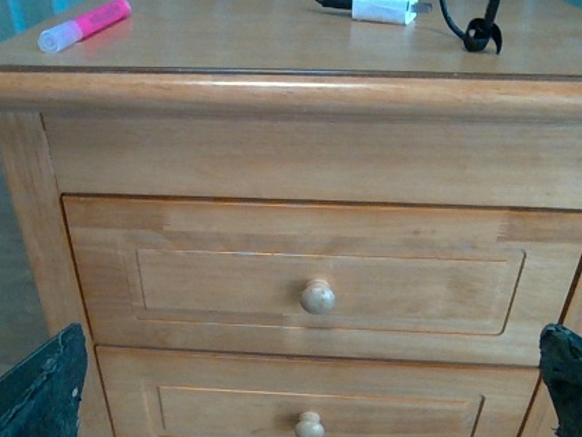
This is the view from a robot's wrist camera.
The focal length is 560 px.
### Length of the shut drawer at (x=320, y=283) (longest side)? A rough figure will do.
About 14 in.

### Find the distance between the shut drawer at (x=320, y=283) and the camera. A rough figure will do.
About 16 in.

